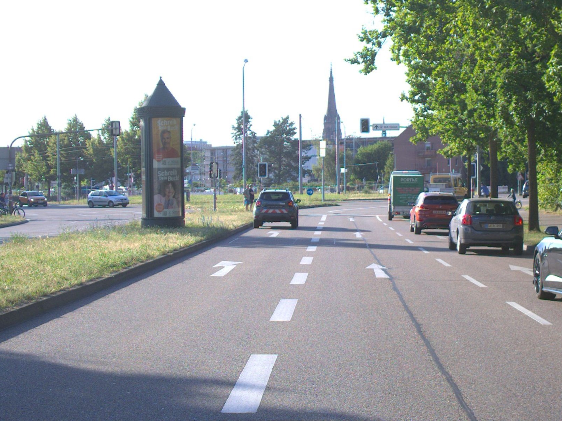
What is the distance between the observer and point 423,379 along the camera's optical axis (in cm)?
993

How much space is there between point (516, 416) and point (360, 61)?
27.5 meters

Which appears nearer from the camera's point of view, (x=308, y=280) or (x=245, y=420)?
(x=245, y=420)

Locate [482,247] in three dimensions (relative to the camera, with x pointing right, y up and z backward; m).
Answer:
(5.15, -0.95, -30.78)

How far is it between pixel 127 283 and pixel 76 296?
12.0 feet

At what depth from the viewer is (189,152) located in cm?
4222

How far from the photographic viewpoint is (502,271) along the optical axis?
79.5 ft

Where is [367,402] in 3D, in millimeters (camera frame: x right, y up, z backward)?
(641, -1413, -8881)

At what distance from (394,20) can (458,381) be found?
21912mm

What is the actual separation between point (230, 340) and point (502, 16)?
2258 centimetres

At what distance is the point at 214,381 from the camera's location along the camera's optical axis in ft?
32.0

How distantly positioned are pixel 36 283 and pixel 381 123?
61571 mm

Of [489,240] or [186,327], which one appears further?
[489,240]

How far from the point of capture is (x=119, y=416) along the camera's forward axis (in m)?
8.24

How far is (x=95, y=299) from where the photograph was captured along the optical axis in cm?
1724

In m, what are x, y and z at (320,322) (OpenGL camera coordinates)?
(0.46, -1.32, -14.27)

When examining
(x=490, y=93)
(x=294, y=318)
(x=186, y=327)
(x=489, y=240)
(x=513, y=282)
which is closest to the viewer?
(x=186, y=327)

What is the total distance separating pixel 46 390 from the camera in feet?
30.6

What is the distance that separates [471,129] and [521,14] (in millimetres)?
24170

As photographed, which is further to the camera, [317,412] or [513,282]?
[513,282]

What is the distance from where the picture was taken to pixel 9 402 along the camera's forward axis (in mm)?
8808

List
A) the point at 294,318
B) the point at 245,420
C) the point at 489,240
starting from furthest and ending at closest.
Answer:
the point at 489,240 > the point at 294,318 > the point at 245,420

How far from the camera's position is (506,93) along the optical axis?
135 ft
